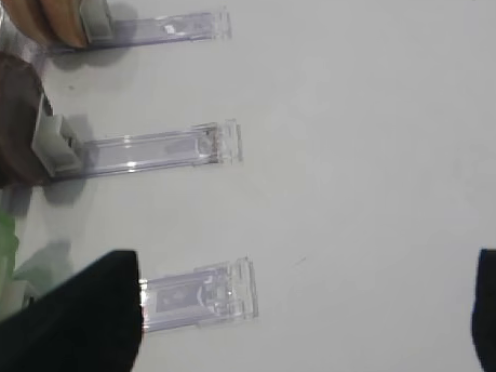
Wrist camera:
Operator: Is the lettuce holder located at 191,294 within a radius of 47 centimetres around the gripper fingertips?
Robot: Yes
